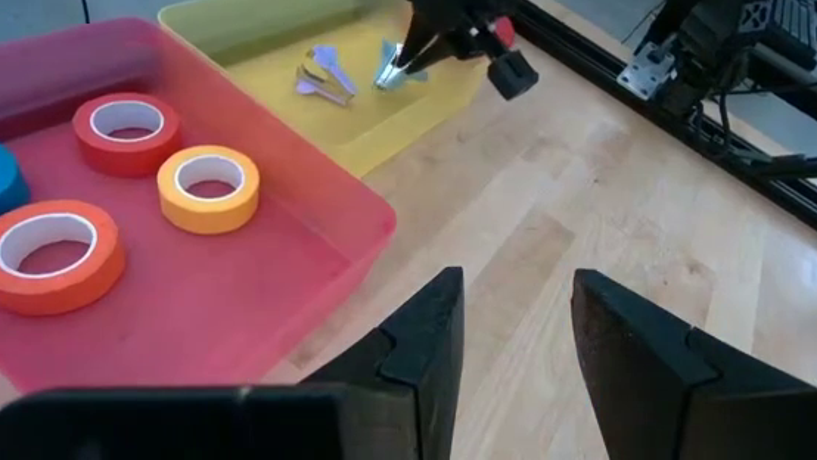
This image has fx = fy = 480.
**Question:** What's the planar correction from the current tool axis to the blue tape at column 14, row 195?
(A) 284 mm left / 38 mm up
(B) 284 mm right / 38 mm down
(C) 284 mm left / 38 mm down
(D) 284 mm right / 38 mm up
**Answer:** (C)

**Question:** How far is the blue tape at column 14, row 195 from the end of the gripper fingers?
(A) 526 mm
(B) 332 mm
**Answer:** (B)

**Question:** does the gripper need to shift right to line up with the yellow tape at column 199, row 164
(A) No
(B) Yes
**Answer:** (A)

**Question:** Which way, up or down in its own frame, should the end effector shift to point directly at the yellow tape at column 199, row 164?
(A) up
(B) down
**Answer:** (B)

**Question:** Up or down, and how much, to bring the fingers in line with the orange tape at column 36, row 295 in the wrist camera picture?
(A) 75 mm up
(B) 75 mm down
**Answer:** (B)

